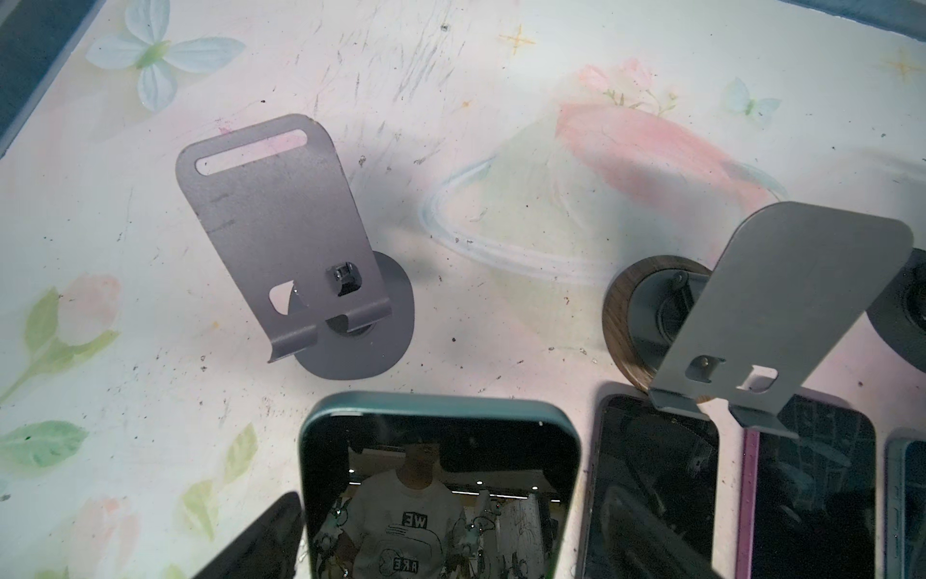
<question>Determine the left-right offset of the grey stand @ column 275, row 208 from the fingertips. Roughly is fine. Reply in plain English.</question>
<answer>The left-right offset of the grey stand @ column 275, row 208 with respect to the end effector is 7 centimetres left.</answer>
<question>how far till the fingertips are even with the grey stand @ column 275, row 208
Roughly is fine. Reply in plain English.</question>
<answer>Moving straight along its axis, the tool tip reaches the level of the grey stand @ column 275, row 208 after 8 centimetres.</answer>
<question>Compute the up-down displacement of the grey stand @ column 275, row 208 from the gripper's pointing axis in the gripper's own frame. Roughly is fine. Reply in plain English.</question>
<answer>The up/down move of the end effector in its own frame that lines it up with the grey stand @ column 275, row 208 is 7 centimetres up.</answer>
